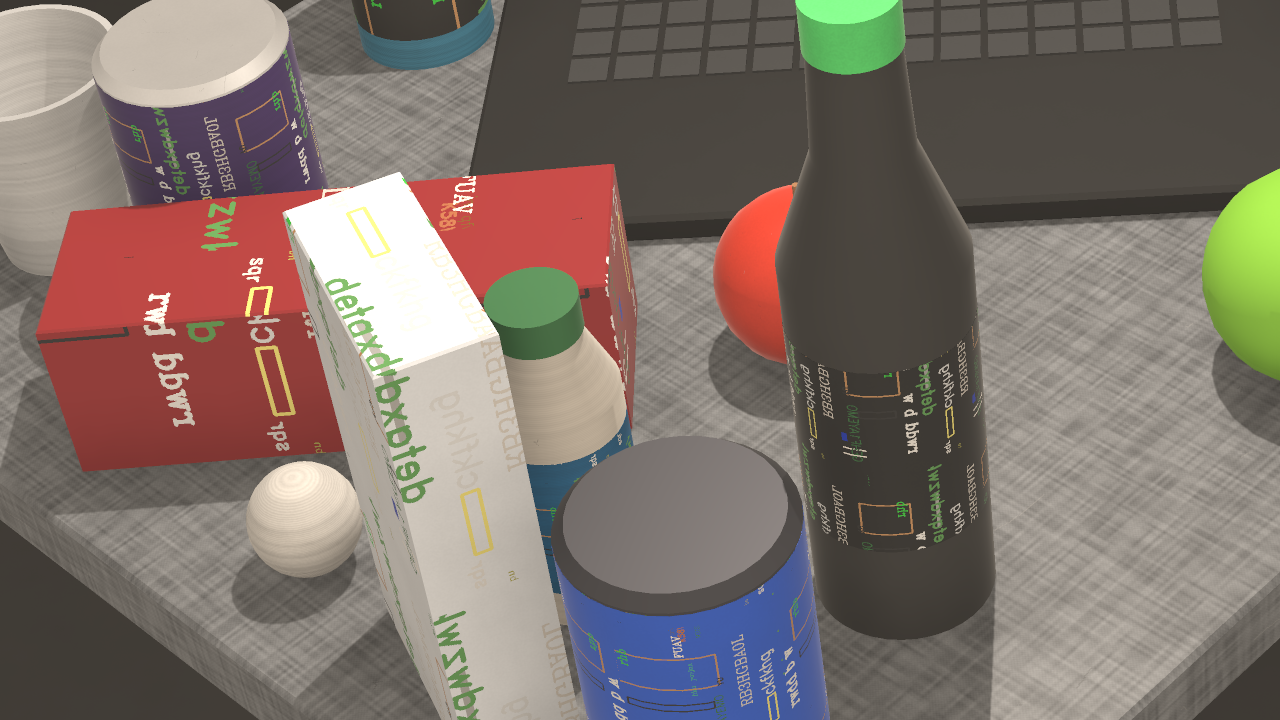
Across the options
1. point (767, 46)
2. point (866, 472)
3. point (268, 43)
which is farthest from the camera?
point (767, 46)

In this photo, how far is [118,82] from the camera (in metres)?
1.05

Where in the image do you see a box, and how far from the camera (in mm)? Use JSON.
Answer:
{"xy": [433, 454], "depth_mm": 830}

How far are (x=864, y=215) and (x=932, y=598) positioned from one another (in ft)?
0.49

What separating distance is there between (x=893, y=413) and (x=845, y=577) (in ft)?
0.26

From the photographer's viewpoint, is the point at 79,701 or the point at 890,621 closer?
the point at 890,621

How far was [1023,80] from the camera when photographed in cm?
114.6

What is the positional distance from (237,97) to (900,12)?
0.32m

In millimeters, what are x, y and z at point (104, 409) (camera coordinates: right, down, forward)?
(-192, 18, 1036)

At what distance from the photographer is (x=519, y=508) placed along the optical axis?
2.806 feet

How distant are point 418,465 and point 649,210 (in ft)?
1.00

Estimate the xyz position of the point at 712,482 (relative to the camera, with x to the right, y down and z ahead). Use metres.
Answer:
(0.021, 0.036, 0.848)

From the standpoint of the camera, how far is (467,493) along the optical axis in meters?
0.84

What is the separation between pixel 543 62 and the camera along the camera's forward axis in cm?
119.9

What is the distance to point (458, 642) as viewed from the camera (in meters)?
0.88

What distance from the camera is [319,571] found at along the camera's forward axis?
985mm

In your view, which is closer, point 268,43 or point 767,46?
point 268,43

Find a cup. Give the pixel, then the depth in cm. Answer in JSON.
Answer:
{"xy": [54, 138], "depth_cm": 109.9}

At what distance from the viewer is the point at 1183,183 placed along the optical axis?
42.65 inches
